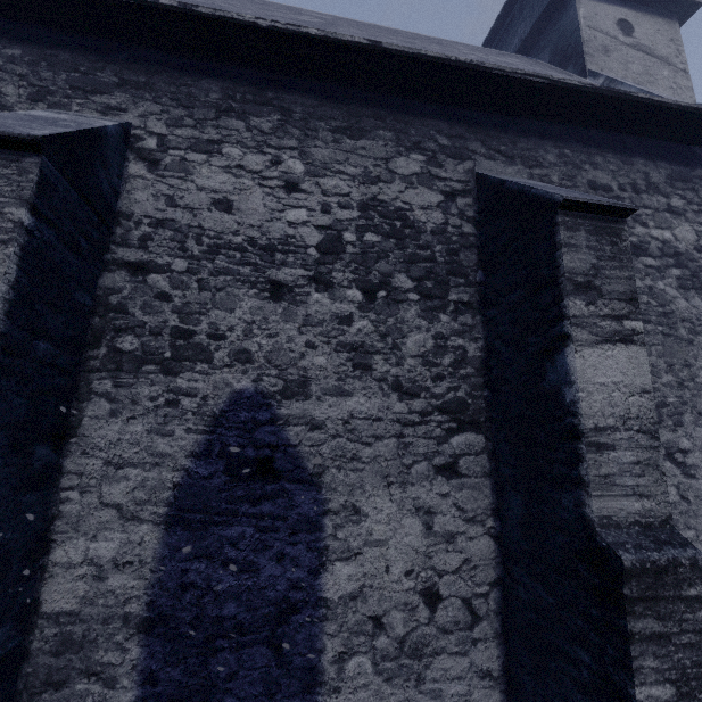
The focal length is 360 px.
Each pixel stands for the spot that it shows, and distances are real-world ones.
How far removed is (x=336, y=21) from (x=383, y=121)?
20.8 ft

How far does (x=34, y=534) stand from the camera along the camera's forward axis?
8.41 ft

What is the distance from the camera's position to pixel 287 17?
23.1 feet

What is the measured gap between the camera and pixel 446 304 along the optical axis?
3753 millimetres

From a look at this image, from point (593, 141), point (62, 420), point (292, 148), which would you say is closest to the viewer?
point (62, 420)

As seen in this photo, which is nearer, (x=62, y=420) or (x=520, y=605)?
(x=62, y=420)

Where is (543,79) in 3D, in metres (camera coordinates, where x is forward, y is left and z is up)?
(4.06, -2.12, 3.01)

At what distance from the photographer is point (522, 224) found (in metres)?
3.29

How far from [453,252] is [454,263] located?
0.13m

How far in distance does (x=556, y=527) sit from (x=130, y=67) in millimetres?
5688

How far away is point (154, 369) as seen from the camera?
3077 millimetres

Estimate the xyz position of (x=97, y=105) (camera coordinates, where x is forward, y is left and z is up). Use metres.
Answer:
(3.51, 2.47, 2.39)

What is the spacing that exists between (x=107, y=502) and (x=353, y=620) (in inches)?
85.1

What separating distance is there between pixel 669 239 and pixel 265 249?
4889 millimetres

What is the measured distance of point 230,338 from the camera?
3.26m

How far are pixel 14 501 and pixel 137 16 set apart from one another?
14.2ft

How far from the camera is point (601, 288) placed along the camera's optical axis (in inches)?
110

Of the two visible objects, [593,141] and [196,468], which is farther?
[593,141]

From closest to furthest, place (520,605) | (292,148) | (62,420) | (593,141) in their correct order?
(62,420)
(520,605)
(292,148)
(593,141)

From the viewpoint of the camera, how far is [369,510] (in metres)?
3.16

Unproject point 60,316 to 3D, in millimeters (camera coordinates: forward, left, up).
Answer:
(2670, 2151, 253)

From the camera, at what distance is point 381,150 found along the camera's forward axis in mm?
4027
